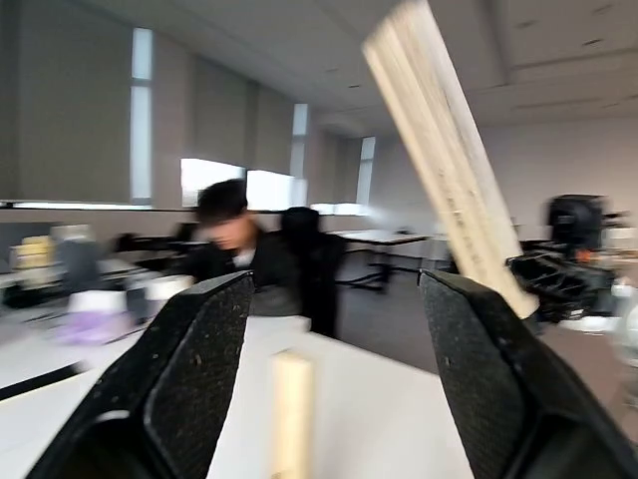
> Tell me how far into the scene the point at x=507, y=272 sits, measured from the camera.
The depth is 25.9 cm.
> How much farther into the scene does the point at x=534, y=298 lie than the point at x=453, y=321?
About 19.0 cm further away.
> What's the spatial distance between the point at x=472, y=288 and the point at x=534, y=298?
roughly 24.2 cm
> How far from the camera would you say the point at x=472, y=288 is?
Around 7.2 cm.
> Find the depth of the point at x=147, y=337.
Close to 5.9 cm.
> Say whether the point at x=503, y=304 is located less than 5 cm from the camera that shot this. (yes/no)
No
> Range to the point at x=617, y=297?
Maybe 27.2 cm.
> Determine the distance from the point at x=453, y=321 to the point at x=617, y=297.
Straight line: 30.7 cm.
